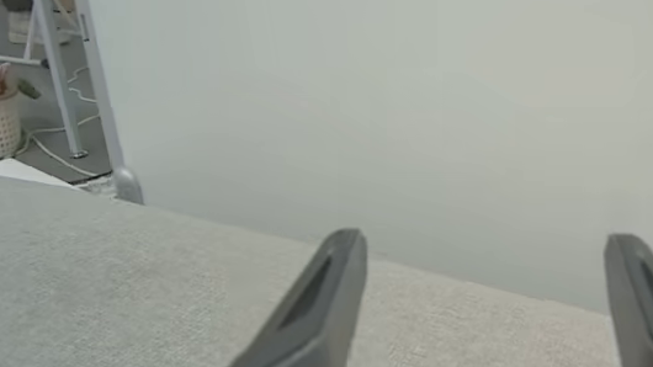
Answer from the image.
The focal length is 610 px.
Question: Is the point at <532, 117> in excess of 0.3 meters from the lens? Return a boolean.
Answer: True

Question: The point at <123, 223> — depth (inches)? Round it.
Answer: Roughly 22 inches.

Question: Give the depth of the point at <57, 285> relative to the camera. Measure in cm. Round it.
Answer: Maybe 46 centimeters.

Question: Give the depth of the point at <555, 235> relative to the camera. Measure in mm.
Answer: Approximately 598 millimeters.

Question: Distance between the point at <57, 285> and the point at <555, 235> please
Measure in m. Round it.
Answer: They're about 0.44 meters apart.

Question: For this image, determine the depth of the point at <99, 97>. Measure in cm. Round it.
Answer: Estimated at 93 centimeters.

